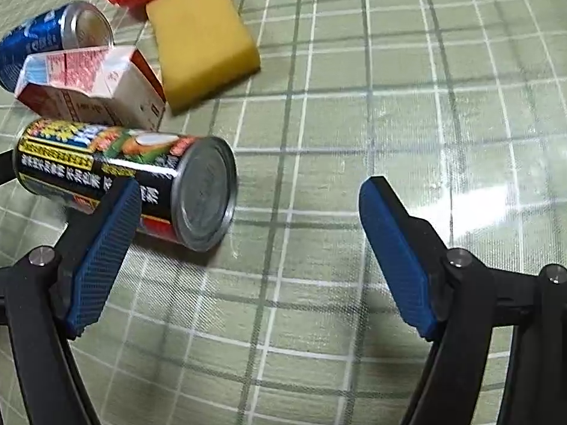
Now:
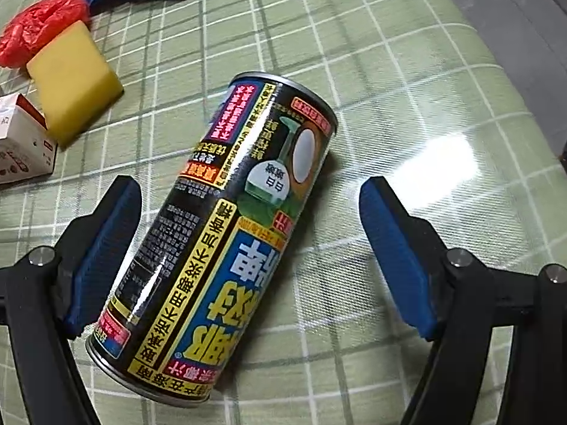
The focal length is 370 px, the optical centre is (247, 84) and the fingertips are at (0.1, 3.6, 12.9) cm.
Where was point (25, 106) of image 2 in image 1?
[140, 64]
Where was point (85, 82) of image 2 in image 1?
[223, 44]
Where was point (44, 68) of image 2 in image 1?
[170, 17]
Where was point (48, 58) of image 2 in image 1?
[175, 6]
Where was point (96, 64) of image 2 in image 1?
[234, 25]
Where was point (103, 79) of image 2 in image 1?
[244, 45]
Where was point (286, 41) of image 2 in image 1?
[459, 51]
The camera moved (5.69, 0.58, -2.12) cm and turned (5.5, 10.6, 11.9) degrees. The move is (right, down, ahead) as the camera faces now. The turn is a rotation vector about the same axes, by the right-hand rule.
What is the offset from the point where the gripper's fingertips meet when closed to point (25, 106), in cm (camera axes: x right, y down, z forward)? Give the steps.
Match in image 1: (140, 64)
Lens distortion: too large to triangulate
Depth ≈ 21.9 cm
Right of the camera ≈ -15.1 cm
Down from the camera ≈ 1.5 cm
From the fingertips = (right, down, depth) − fingertips = (-15.1, 1.5, 21.9) − (0.1, 3.6, 12.9) = (-15.2, -2.1, 9.0) cm
Would closing now pinch that exact spot? no
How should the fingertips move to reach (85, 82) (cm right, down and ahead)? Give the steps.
Match in image 1: (223, 44)
Lens distortion: too large to triangulate
Depth ≈ 23.7 cm
Right of the camera ≈ -11.1 cm
Down from the camera ≈ -0.1 cm
From the fingertips = (right, down, depth) − fingertips = (-11.1, -0.1, 23.7) − (0.1, 3.6, 12.9) = (-11.2, -3.7, 10.8) cm
Would closing now pinch that exact spot? no
